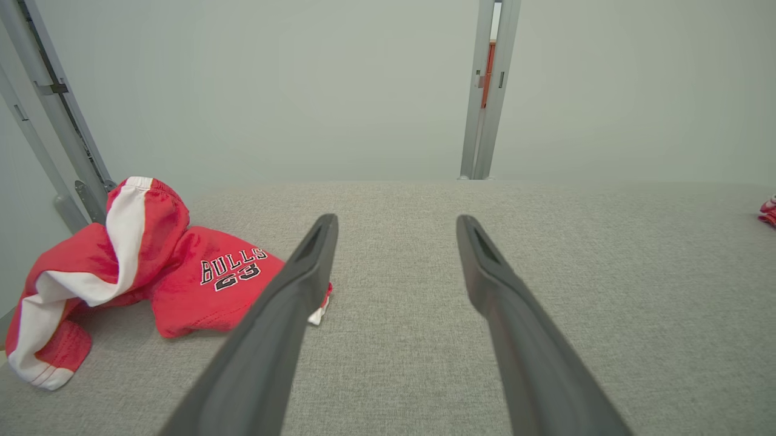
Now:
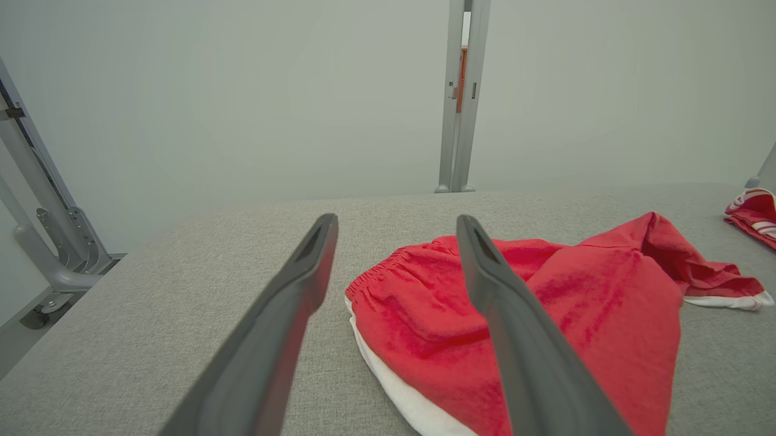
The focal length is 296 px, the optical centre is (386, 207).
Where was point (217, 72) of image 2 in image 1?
[249, 54]
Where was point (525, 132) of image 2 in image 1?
[552, 125]
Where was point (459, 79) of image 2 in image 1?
[486, 72]
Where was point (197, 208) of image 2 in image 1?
[223, 187]
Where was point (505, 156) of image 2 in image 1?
[530, 149]
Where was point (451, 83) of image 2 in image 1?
[478, 72]
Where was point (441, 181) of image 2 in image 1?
[463, 172]
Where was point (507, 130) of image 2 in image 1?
[534, 122]
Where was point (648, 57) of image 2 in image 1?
[686, 51]
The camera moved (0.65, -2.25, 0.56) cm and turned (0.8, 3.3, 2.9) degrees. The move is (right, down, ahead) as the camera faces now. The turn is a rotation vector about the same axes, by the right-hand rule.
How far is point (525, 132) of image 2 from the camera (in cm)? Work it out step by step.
Same point in image 1: (552, 125)
Lens distortion: small
Without the rotation = (552, 125) rotated by (-0.8, -3.3, -2.9) degrees = (526, 124)
Disparity in y = 124 − 132 = -8 px, too small to triangulate
Depth ≈ 72.8 cm
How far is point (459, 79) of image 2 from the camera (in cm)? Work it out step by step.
Same point in image 1: (486, 72)
Lens distortion: small
Without the rotation = (486, 72) rotated by (-0.8, -3.3, -2.9) degrees = (460, 75)
Disparity in y = 75 − 79 = -4 px, too small to triangulate
Depth ≈ 67.1 cm
